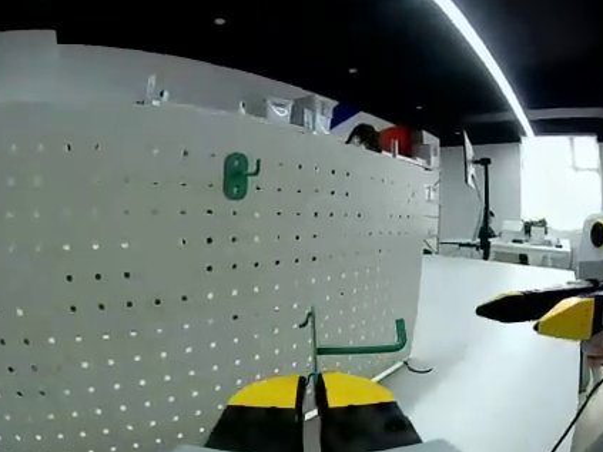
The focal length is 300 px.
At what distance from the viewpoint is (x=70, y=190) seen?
18.4 centimetres

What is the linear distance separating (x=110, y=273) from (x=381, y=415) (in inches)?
8.93

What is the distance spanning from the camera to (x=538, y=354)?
462 millimetres

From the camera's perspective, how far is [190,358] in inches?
10.07

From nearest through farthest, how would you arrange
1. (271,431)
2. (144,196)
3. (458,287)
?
(271,431), (144,196), (458,287)

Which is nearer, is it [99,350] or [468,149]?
[99,350]

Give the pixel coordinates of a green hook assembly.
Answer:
(361, 351)

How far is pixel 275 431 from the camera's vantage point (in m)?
0.07

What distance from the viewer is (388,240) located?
44.6 cm

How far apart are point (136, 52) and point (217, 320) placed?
2.96m

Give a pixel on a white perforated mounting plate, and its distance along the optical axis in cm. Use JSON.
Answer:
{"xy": [131, 284], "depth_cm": 22.1}

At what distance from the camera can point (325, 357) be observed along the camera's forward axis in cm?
37.4

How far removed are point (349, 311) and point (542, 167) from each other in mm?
5493

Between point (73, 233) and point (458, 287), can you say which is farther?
point (458, 287)

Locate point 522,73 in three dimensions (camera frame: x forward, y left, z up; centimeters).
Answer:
(268.0, -277.5, 195.3)

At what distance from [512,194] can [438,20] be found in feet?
11.34

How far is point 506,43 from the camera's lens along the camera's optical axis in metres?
2.23

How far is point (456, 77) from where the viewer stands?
3.13 meters

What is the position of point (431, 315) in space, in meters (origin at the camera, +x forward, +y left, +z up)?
(0.783, -0.372, -0.257)
